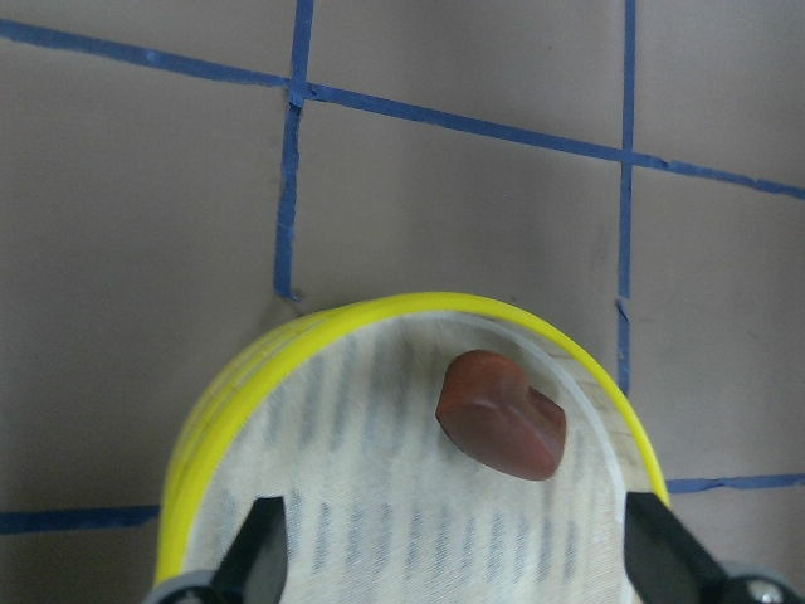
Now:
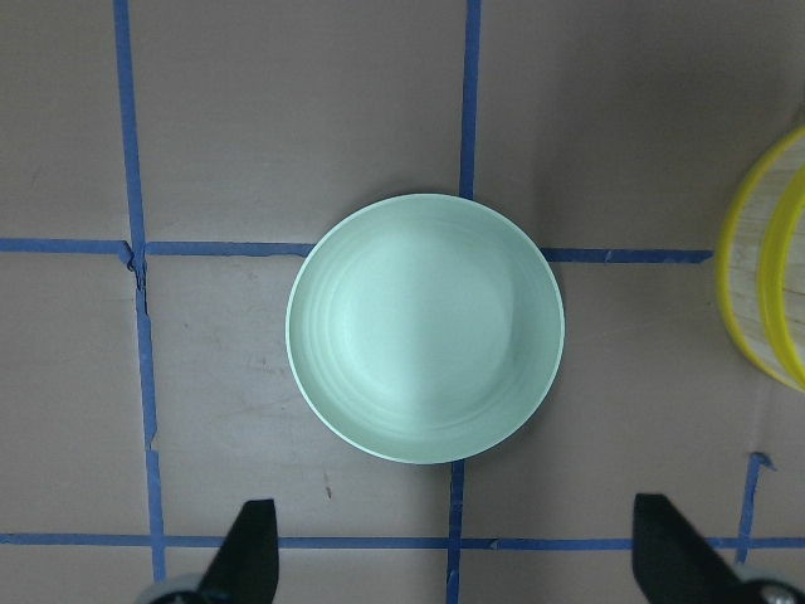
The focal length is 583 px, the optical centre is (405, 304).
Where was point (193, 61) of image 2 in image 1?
out of view
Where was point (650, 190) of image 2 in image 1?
[50, 418]
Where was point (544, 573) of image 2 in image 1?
out of view
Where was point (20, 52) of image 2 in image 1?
out of view
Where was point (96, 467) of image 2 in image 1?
out of view
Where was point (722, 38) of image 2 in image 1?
[155, 219]
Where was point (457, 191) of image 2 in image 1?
out of view
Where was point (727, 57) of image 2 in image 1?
[163, 243]
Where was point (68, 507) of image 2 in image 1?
out of view
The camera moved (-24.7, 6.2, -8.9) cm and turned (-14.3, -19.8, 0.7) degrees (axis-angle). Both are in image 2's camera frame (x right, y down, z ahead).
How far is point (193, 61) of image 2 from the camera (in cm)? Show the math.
Match in image 1: out of view, so can't triangulate
Estimated depth ≈ 40.7 cm
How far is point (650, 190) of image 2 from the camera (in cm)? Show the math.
Match in image 1: (50, 418)
Lens distortion: small
Without the rotation = (50, 418) rotated by (14.3, 19.8, -0.7) degrees = (290, 267)
Disparity in x = 290 − 650 = -360 px
Pixels from centre = 290 − 405 = -115 px
Depth = (focal length × move right − pixels from centre × move ahead) / disparity = (583 × (-24.7) − (-115) × (-8.9)) / (-360) = (-14400.1 − 1023.5) / (-360) = -15423.6 / (-360) = 42.8 cm
